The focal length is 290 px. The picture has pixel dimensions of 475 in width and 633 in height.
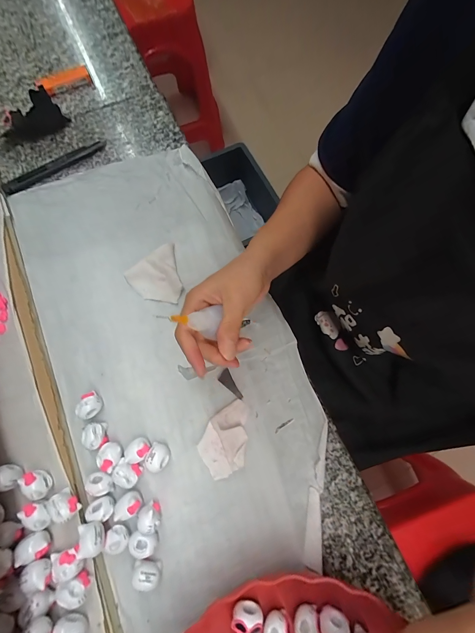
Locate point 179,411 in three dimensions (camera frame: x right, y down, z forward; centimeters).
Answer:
(-6.2, 10.1, 30.2)

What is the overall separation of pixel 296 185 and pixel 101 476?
0.39 m

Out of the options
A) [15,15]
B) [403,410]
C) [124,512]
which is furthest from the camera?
[15,15]

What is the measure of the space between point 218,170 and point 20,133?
735 mm

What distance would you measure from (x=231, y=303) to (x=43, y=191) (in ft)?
1.04

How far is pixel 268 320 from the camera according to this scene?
0.34m

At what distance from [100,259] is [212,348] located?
0.20 m

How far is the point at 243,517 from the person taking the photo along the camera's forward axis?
280 millimetres

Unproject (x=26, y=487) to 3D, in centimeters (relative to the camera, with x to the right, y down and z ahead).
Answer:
(-18.9, 15.3, 25.6)

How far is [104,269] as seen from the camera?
34.7cm

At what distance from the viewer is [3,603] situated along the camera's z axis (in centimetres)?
23.5

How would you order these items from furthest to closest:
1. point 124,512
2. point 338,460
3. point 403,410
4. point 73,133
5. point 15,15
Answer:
point 15,15 → point 73,133 → point 403,410 → point 338,460 → point 124,512

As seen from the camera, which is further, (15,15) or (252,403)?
(15,15)

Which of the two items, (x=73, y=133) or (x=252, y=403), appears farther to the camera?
(x=73, y=133)

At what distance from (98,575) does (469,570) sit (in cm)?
59.7

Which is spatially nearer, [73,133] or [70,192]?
[70,192]

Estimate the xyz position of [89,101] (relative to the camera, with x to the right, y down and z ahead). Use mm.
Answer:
(-225, -327, 433)

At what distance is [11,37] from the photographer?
47.2 centimetres

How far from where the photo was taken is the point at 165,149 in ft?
1.31

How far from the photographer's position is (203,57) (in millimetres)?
1131

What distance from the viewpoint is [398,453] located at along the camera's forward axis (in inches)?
15.50

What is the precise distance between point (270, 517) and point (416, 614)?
0.16 meters

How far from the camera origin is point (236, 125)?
5.043ft
